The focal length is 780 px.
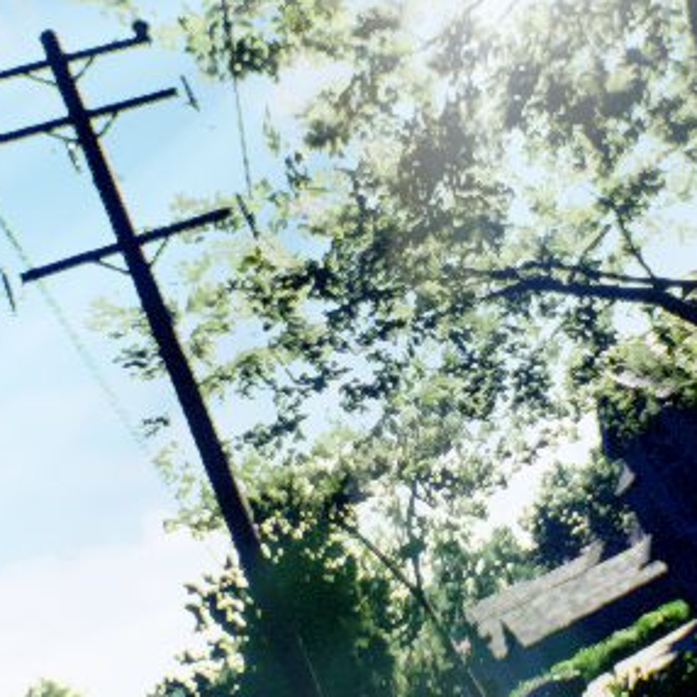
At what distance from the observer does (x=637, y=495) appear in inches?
1488

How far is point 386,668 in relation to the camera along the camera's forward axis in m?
9.05

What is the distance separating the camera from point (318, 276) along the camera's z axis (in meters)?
12.2

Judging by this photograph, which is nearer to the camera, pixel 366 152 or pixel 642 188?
pixel 366 152

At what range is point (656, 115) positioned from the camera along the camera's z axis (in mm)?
10626

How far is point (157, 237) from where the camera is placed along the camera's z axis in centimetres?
791

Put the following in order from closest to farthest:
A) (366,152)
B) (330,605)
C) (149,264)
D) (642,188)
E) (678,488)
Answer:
(149,264), (330,605), (366,152), (642,188), (678,488)

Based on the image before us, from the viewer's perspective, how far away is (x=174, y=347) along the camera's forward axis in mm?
7430

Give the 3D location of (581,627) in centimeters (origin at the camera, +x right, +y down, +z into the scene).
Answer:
(1462, 1748, 4756)

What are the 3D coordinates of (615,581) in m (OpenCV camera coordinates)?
(17.49, 15.23, 49.44)

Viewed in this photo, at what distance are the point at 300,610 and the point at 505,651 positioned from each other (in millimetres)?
52864

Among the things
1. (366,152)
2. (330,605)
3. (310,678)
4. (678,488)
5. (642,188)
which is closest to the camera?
(310,678)

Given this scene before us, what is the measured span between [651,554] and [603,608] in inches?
536

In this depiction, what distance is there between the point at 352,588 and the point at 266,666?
139 centimetres

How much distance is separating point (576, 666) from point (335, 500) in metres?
16.8

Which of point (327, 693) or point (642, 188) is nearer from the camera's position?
point (327, 693)

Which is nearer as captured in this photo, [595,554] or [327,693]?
[327,693]

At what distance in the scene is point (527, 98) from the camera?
10563mm

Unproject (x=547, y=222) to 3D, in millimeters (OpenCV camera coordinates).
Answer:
(2946, -1849, 11249)

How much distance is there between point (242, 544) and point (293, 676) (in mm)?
1128

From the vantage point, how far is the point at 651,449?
78.2ft

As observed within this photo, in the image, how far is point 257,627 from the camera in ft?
29.8

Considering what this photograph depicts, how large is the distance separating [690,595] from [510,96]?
3313 centimetres
